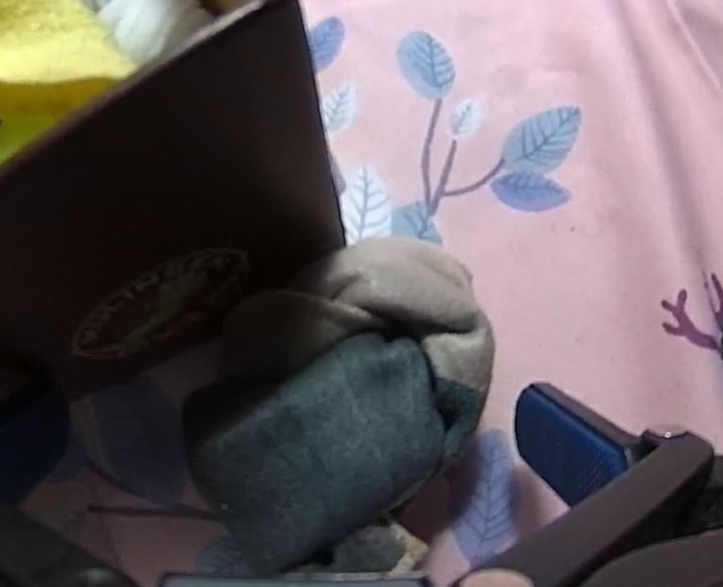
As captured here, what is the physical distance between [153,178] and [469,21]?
159mm

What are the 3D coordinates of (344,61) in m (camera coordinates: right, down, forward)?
(-0.005, -0.077, 0.221)

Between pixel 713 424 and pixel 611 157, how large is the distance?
8.8 cm

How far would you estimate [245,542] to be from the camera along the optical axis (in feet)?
0.435

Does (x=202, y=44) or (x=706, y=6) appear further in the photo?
(x=706, y=6)

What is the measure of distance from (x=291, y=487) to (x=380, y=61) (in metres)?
0.148

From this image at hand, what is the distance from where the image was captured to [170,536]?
0.174 meters

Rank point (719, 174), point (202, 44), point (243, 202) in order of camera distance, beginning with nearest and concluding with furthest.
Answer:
point (202, 44) → point (243, 202) → point (719, 174)

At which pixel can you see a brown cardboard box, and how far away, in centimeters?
(128, 198), 10.4 centimeters

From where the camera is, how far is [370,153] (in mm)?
211

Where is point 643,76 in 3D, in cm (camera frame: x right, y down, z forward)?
(9.7, -7.0, 21.0)

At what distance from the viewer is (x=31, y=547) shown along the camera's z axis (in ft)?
0.215

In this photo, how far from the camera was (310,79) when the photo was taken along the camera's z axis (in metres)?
0.107

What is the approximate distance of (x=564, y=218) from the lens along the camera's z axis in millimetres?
202

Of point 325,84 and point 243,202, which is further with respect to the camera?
point 325,84

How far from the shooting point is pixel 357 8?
0.228 metres

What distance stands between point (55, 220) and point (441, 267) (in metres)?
0.086

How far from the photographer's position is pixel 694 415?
0.175m
